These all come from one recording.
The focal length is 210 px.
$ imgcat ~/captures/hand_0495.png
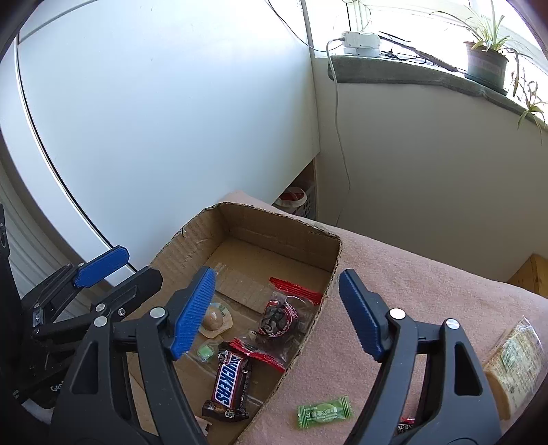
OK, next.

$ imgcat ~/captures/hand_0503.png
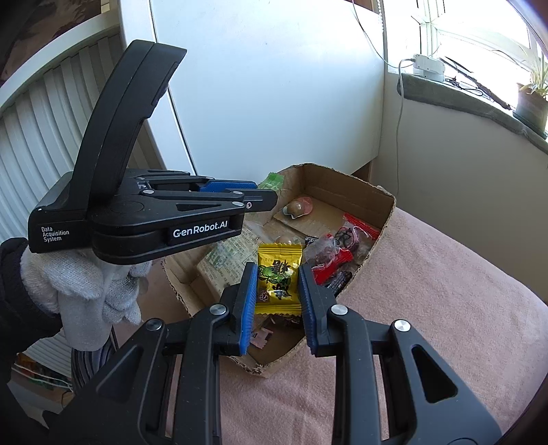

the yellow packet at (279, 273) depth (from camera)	10.4 cm
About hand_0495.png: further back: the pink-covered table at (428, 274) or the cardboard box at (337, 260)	the pink-covered table
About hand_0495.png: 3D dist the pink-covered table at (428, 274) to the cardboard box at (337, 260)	13.2 cm
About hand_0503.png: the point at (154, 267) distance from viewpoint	26.5 cm
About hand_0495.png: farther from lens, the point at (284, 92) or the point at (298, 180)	the point at (298, 180)
